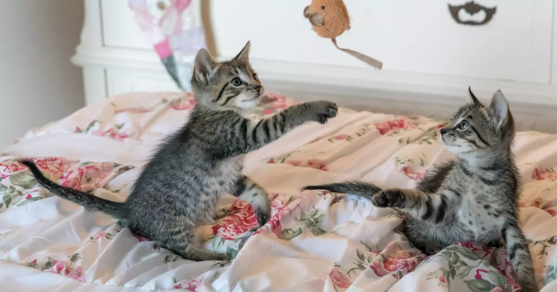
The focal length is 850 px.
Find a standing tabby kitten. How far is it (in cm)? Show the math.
Pixel: (200, 159)
Endpoints: (128, 226), (329, 102)
Size in pixels = sqrt((329 - 128)^2 + (226 - 102)^2) = 236 px
True size: about 26.0 cm
Distance = focal length * true size / size in pixels = 850 * 26.0 / 236 = 93.6 cm
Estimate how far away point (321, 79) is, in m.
1.396
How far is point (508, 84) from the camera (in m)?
1.278
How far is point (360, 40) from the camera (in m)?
1.362
